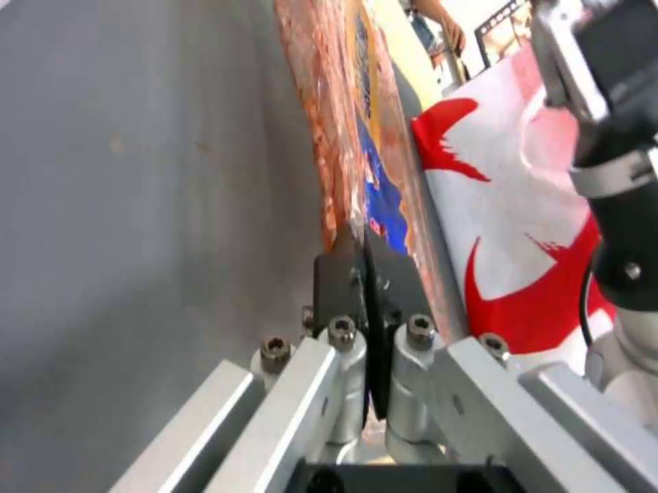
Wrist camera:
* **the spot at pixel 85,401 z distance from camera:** 9 centimetres
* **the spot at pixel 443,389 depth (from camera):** 8 centimetres
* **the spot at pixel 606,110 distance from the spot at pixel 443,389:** 14 centimetres
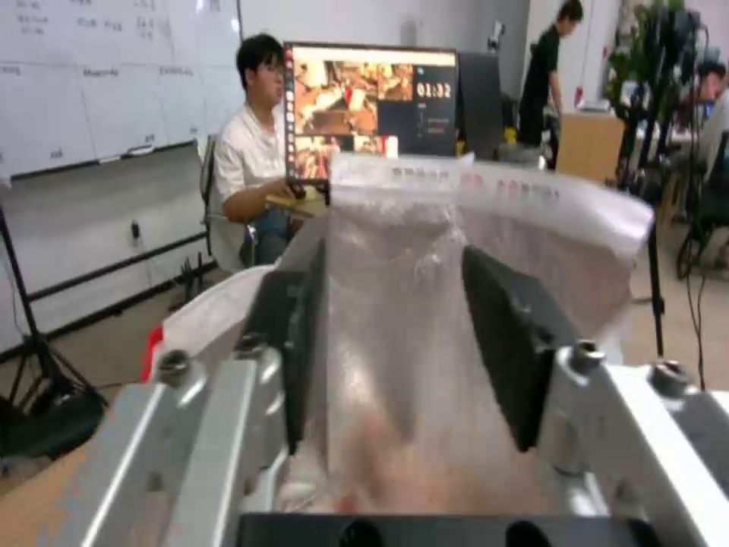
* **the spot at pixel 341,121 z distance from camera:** 132 centimetres
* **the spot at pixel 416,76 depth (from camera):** 136 centimetres
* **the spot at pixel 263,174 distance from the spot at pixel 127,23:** 130 centimetres
